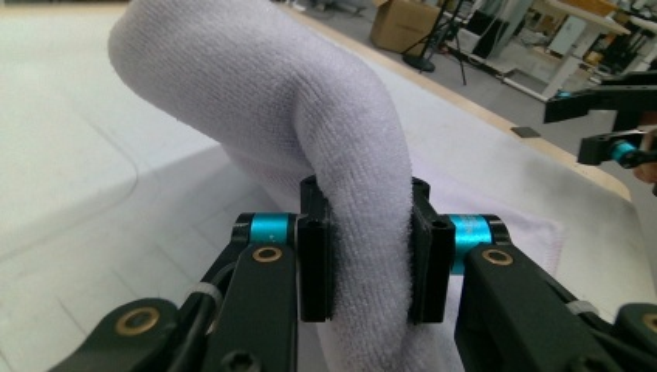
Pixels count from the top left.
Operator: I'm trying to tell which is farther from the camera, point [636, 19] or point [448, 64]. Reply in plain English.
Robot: Point [636, 19].
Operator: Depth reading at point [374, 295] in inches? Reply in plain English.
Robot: 3.1 in or so.
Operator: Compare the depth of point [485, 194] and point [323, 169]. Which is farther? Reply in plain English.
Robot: Point [485, 194] is the more distant one.
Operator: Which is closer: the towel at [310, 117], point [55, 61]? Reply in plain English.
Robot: The towel at [310, 117] is nearer.
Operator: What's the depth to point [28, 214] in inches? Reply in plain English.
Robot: 5.8 in from the camera.
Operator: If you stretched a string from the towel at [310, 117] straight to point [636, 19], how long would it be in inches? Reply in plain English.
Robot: Close to 227.6 in.
